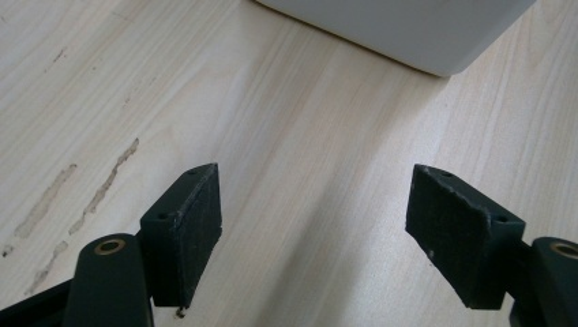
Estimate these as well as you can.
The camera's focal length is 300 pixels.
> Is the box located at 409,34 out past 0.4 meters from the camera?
Nope.
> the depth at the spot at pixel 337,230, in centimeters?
Around 16.1 centimeters.
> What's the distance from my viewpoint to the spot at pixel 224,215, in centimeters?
Around 16.2 centimeters.
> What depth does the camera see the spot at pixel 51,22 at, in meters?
Around 0.200 meters.
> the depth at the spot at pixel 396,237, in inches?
Around 6.3 inches.
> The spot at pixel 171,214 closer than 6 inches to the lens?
Yep.
